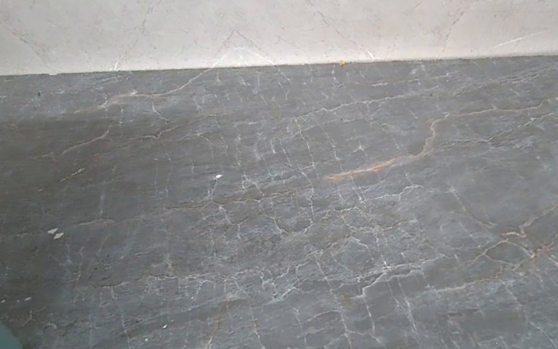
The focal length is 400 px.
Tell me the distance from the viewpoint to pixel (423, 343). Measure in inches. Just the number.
7.1
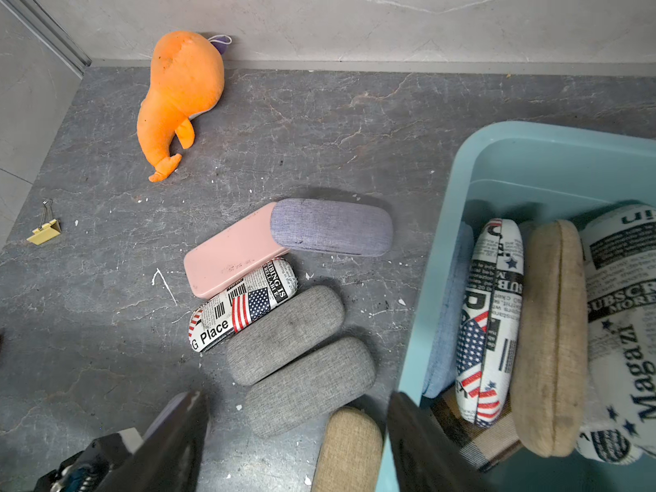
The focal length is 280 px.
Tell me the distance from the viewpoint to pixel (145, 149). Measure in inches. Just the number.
17.0
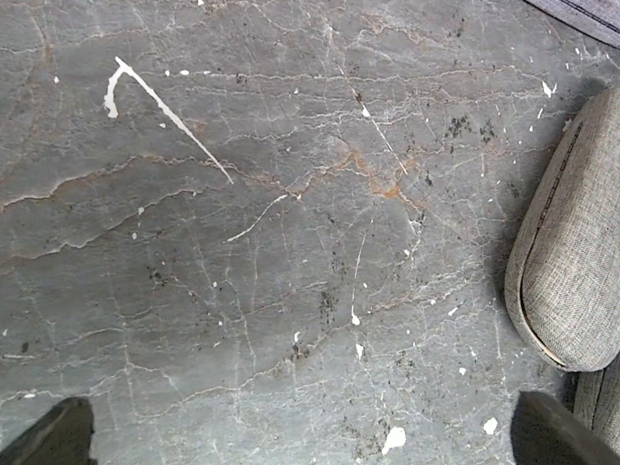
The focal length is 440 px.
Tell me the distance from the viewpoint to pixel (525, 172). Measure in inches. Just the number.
9.9
